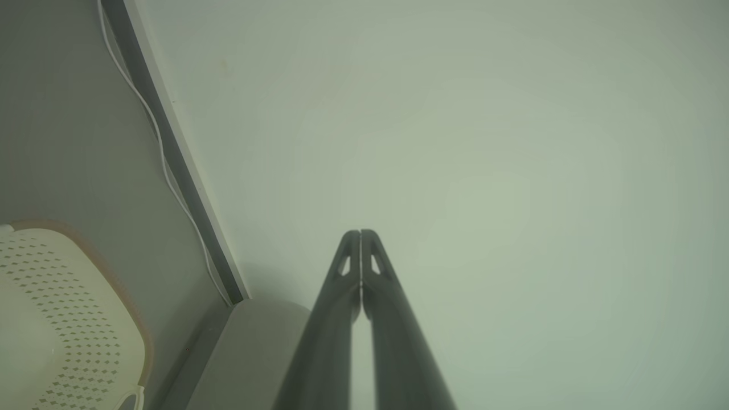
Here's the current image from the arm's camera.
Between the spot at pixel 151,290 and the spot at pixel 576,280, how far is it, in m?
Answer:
Approximately 1.121 m.
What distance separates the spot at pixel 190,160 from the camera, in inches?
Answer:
Maybe 26.4 in.
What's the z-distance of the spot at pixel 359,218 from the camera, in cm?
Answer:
74.5 cm.
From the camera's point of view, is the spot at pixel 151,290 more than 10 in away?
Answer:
yep
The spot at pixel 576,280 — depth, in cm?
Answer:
The spot at pixel 576,280 sits about 80.3 cm away.
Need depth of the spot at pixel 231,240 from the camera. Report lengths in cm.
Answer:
It's roughly 80.8 cm from the lens.
